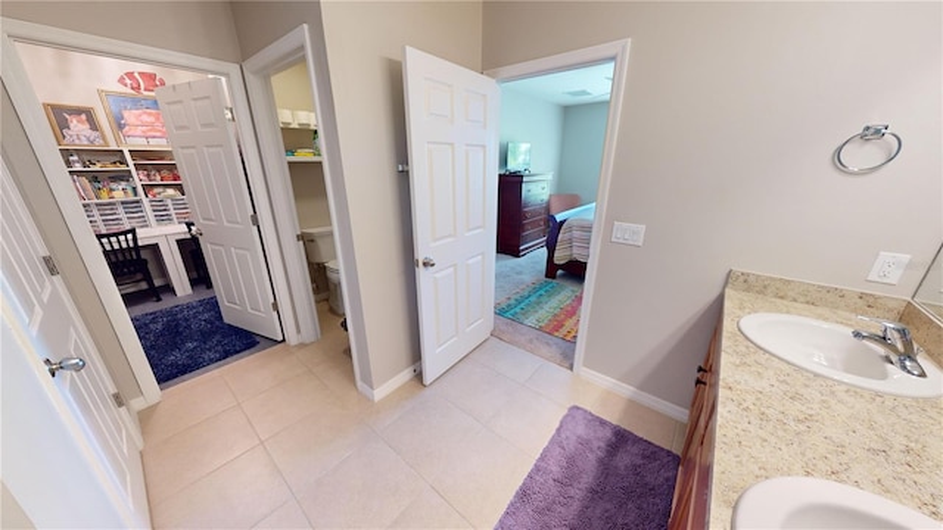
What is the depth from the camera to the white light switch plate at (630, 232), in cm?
169.7
